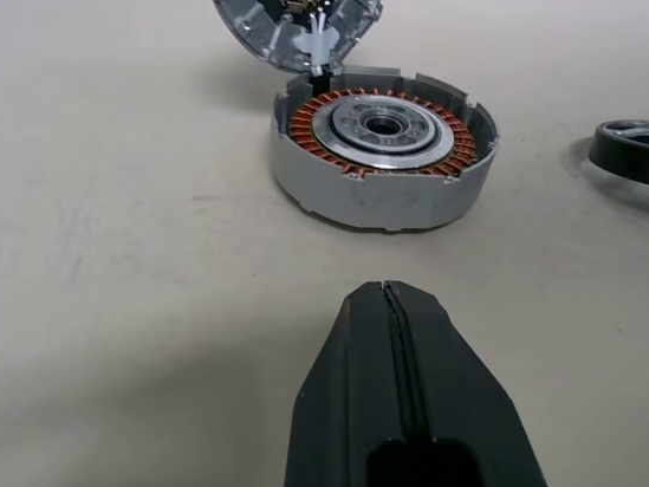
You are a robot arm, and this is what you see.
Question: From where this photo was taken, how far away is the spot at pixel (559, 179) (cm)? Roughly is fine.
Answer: 21

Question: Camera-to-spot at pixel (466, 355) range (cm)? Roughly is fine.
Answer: 7

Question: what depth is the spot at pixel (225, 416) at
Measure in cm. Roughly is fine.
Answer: 11

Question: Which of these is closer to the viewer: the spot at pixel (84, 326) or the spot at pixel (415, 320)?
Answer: spot at pixel (415, 320)

